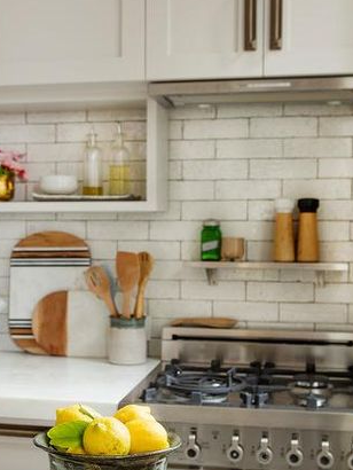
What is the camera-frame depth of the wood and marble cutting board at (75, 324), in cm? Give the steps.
Opposite edges: (31, 324), (109, 324)
True size parallel to the image plane ≈ 28.8 cm
Size in the image = 109 - 31 = 78 px
Focal length ≈ 860 px
Distance = focal length × true size / size in the image = 860 × 28.8 / 78 = 317.5 cm
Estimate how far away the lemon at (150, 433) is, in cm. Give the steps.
Opposite edges: (129, 435), (168, 435)
True size parallel to the image plane ≈ 5.8 cm
Size in the image = 168 - 129 = 39 px
Distance = focal length × true size / size in the image = 860 × 5.8 / 39 = 127.9 cm
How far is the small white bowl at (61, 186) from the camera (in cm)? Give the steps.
Opposite edges: (39, 184), (77, 184)
True size parallel to the image plane ≈ 13.5 cm
Size in the image = 77 - 39 = 38 px
Distance = focal length × true size / size in the image = 860 × 13.5 / 38 = 305.5 cm
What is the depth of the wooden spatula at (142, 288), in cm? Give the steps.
Opposite edges: (146, 251), (140, 319)
True size parallel to the image plane ≈ 23.7 cm
Size in the image = √((146 - 140)² + (319 - 251)²) = 68 px
Distance = focal length × true size / size in the image = 860 × 23.7 / 68 = 299.7 cm
